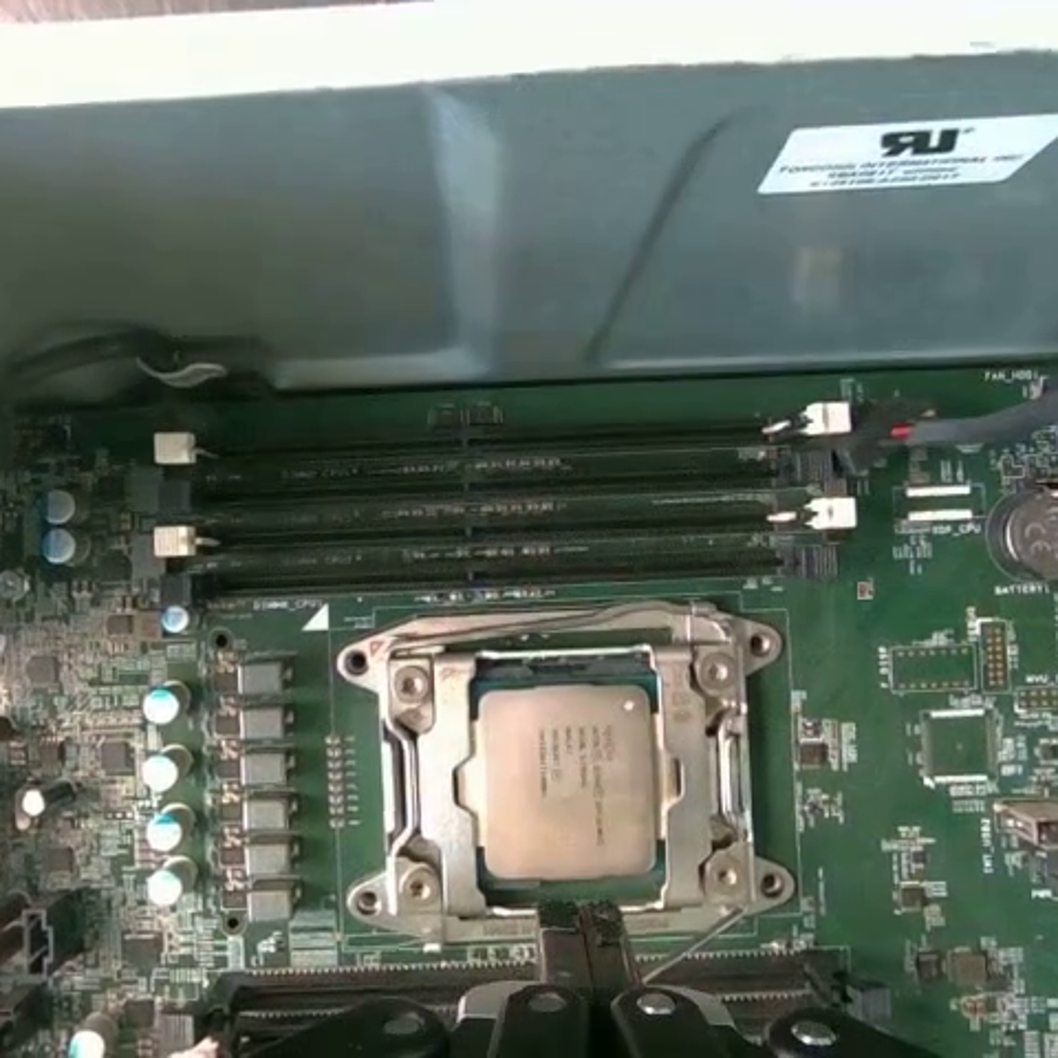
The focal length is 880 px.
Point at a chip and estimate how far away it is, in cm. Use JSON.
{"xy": [565, 750], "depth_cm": 19.6}
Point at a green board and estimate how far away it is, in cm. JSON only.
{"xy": [942, 684], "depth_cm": 20.4}
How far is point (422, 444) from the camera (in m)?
0.204
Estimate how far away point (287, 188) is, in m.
0.108
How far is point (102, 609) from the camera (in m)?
0.207
